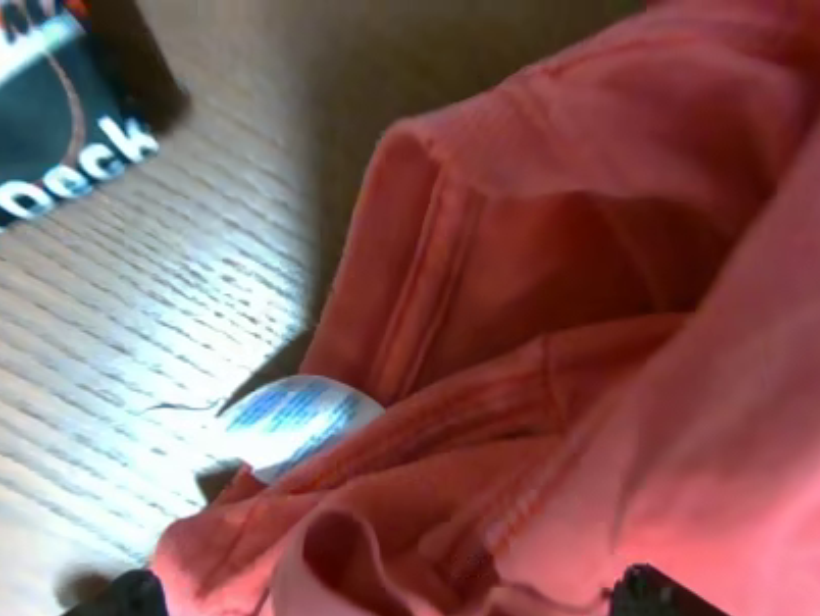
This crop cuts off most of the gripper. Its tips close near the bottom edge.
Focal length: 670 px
Compared with the jaws, the silver label at (288, 417) is off to the left.
The forward offset of the silver label at (288, 417) from the gripper's fingertips along the gripper's pointing direction is 2.2 inches.
